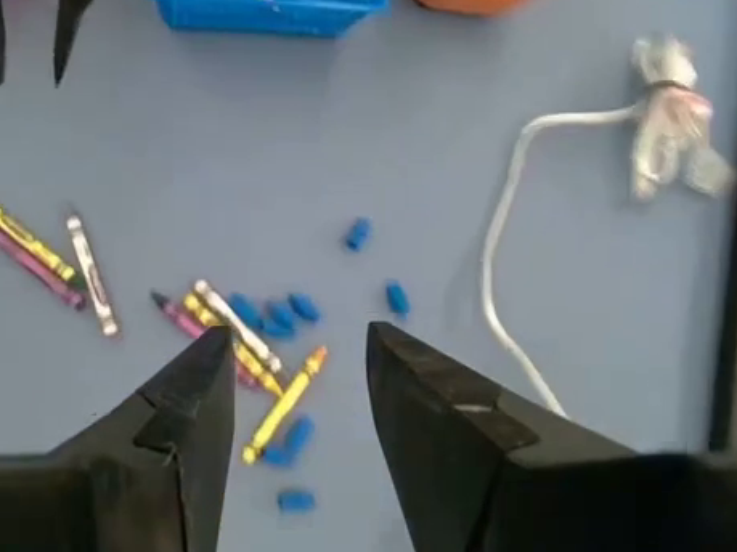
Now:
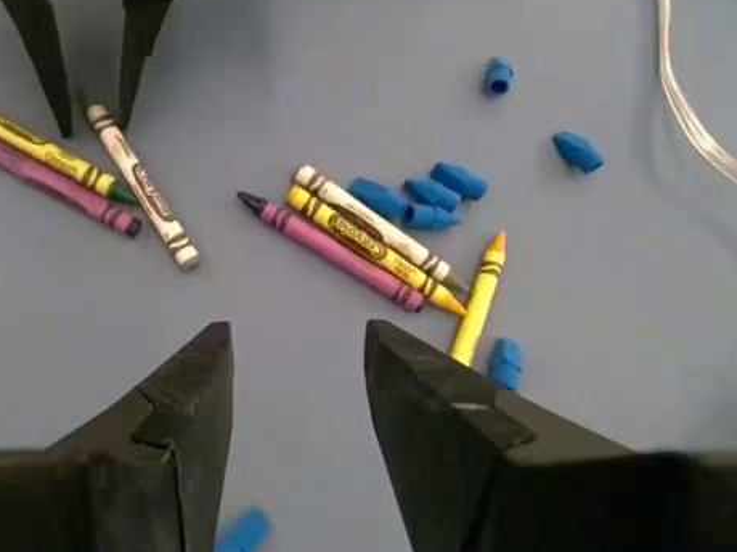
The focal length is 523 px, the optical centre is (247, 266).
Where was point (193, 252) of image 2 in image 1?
[115, 329]
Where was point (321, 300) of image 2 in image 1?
hidden
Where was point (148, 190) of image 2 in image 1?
[95, 283]
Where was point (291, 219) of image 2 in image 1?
[184, 315]
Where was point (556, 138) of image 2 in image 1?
[388, 285]
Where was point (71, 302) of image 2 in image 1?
[34, 346]
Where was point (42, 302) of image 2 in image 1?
[17, 343]
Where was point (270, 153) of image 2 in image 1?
[181, 267]
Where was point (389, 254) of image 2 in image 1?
[243, 349]
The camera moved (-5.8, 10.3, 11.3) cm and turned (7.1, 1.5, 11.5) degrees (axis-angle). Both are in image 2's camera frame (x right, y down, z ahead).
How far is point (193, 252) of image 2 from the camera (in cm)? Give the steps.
Match in image 1: (115, 329)
Lens distortion: small
Without the rotation = (115, 329) rotated by (-7.1, -1.5, -11.5) degrees = (119, 424)
Parallax in y = 424 - 252 = 172 px
Pixels from centre = 424 - 266 = 158 px
Depth = (focal length × move down - pixels from centre × move ahead) / parallax = (523 × 10.3 - 158 × 11.3) / 172 = (5386.9 - 1785.4) / 172 = 3601.5 / 172 = 20.9 cm
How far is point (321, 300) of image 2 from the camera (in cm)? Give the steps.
Match in image 1: hidden, so can't triangulate
Estimated depth ≈ 21.7 cm
